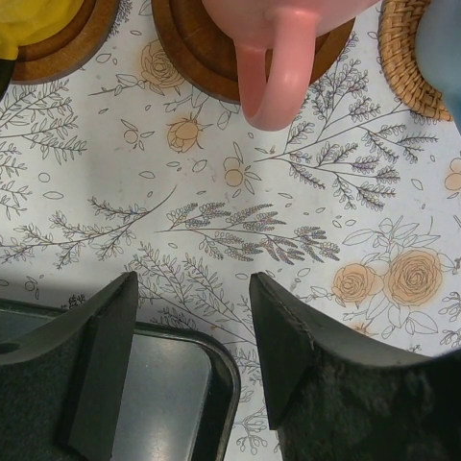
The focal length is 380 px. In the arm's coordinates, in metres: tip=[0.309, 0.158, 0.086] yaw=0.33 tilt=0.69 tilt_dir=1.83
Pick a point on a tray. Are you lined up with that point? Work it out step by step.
Tray: at (173, 384)
Spot straight below the gripper: (188, 240)
Offset right in the picture ≈ -0.012 m
Offset up in the picture ≈ -0.096 m
Picture right, in the arm's axes = (cos(yaw), sin(yaw)) = (cos(0.33), sin(0.33)) = (0.946, 0.324)
Picture up, in the arm's axes = (-sin(yaw), cos(yaw)) = (-0.324, 0.946)
Move = offset right × picture right + offset up × picture up = -0.012 × (0.946, 0.324) + (-0.096) × (-0.324, 0.946) = (0.020, -0.095) m
Goal = tip + move = (0.309, 0.158) + (0.020, -0.095) = (0.329, 0.063) m
Length of the move = √(0.020² + (-0.095)²) = 0.097 m
Lined up (within 0.02 m)? 0.097 ≥ 0.02, so no
